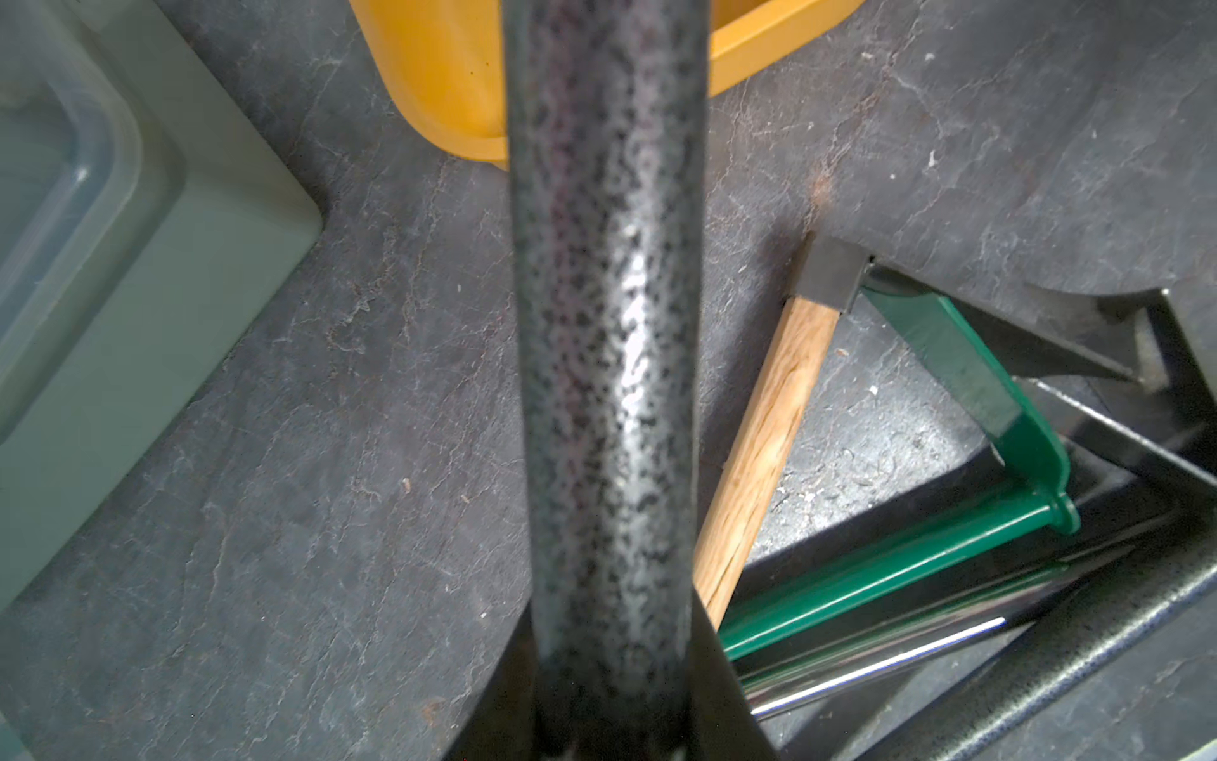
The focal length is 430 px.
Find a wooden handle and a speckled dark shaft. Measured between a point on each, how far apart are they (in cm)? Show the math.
Wooden handle: at (796, 355), depth ≈ 20.3 cm
Speckled dark shaft: at (1075, 638), depth ≈ 18.5 cm
Gap in the image plane ≈ 16.3 cm
Depth gap = 20.3 - 18.5 = 1.8 cm
Straight-line distance = √(gap in the image plane² + depth gap²) = √(16.3² + 1.8²) = 16.4 cm
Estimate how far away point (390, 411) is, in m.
0.27
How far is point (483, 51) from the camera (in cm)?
24.0
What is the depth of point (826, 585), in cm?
21.9
